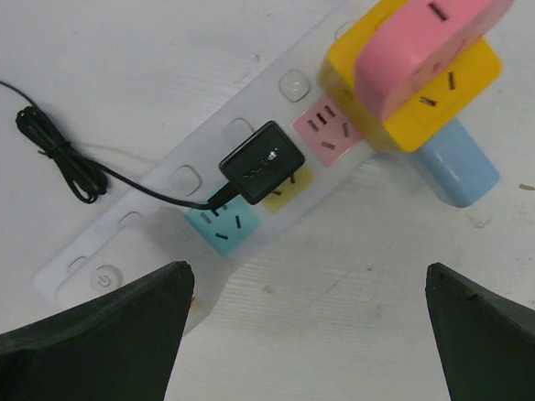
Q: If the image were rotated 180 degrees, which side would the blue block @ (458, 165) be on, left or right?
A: left
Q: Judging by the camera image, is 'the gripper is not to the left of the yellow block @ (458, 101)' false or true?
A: false
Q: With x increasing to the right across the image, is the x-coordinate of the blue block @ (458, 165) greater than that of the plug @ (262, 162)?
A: yes
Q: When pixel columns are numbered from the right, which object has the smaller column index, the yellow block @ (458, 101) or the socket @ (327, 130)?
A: the yellow block
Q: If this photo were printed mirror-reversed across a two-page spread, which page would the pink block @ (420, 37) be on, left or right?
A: left
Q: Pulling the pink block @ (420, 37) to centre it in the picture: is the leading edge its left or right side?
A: left
